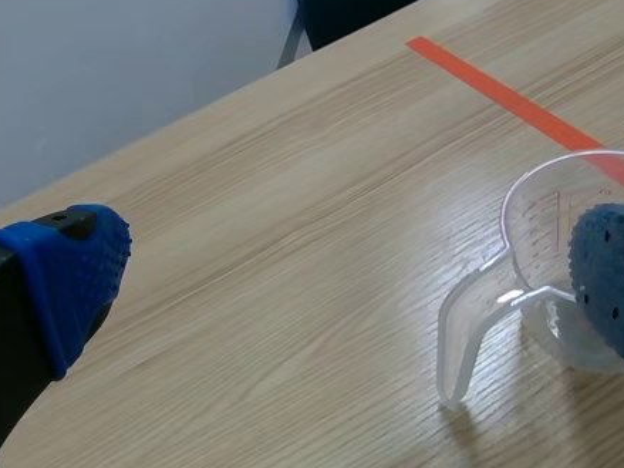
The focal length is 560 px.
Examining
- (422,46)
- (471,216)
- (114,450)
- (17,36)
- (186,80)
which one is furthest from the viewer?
(186,80)

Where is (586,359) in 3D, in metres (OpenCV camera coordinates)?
(0.144, 0.065, 0.296)

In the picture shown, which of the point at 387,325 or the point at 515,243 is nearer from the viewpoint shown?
the point at 515,243

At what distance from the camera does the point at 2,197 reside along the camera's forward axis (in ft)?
2.40

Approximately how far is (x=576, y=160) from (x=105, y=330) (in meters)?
0.33

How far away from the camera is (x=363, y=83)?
0.53 m

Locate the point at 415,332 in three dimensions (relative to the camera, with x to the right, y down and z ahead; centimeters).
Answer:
(6.3, 5.9, 34.4)

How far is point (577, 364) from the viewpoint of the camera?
303 millimetres

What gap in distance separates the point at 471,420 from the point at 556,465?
0.04 metres

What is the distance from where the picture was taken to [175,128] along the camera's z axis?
0.55 m

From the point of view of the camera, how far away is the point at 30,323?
0.09 metres

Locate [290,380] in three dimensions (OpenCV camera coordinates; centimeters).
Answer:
(-1.3, 8.8, 34.3)

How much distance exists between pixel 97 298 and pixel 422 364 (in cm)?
25.7

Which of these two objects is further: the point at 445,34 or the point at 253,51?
the point at 253,51

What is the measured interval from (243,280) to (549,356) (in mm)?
205

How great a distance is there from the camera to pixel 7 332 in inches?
3.27

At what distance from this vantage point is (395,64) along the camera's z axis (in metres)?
0.53

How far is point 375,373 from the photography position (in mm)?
333

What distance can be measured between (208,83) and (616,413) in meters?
1.14

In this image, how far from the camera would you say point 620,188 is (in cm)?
28.4

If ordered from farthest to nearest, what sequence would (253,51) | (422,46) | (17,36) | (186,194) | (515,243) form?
(253,51), (17,36), (422,46), (186,194), (515,243)

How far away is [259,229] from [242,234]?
0.01m
